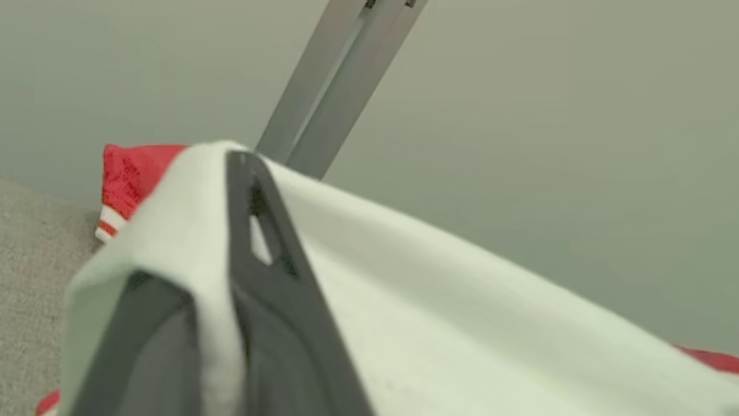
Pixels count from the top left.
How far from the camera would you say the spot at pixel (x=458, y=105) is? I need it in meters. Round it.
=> ~0.69 m
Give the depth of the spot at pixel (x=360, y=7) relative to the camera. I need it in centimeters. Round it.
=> ~61 cm
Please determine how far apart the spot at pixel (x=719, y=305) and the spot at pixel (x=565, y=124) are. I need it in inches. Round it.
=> ~14 in
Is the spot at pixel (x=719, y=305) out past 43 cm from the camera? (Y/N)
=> Y
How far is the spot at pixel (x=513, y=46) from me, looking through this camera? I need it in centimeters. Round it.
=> ~67 cm
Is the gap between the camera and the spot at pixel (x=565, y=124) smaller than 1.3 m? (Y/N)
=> Y
